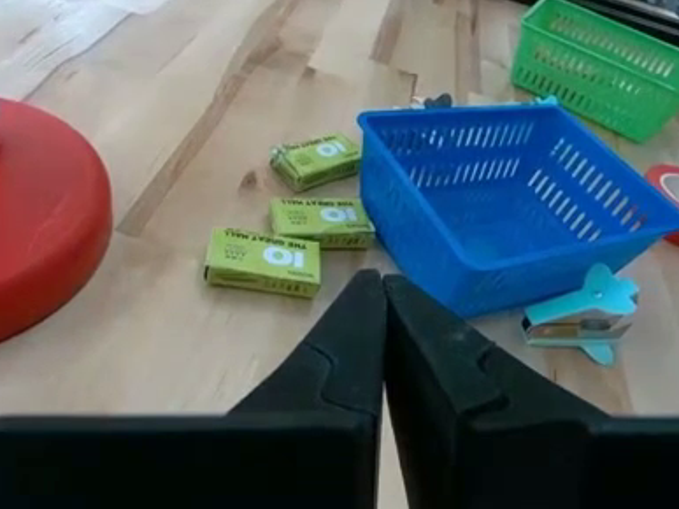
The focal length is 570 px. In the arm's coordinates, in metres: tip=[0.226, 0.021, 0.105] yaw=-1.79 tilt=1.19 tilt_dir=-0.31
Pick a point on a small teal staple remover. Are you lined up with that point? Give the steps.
Small teal staple remover: pixel (581, 313)
Spot straight below the gripper: below the image
Gap right in the image ≈ 0.161 m
Gap up in the image ≈ 0.120 m
Image right, in the arm's axes = (cos(yaw), sin(yaw)) = (cos(-1.79), sin(-1.79)) = (-0.217, -0.976)
Image up, in the arm's axes = (-sin(yaw), cos(yaw)) = (0.976, -0.217)
Move = gap right × image right + gap up × image up = 0.161 × (-0.217, -0.976) + 0.120 × (0.976, -0.217) = (0.082, -0.183) m
Target = tip + move = (0.226, 0.021) + (0.082, -0.183) = (0.308, -0.162) m
Length of the move = √(0.082² + (-0.183)²) = 0.201 m
Lined up (within 0.02 m)? 0.201 ≥ 0.02, so no
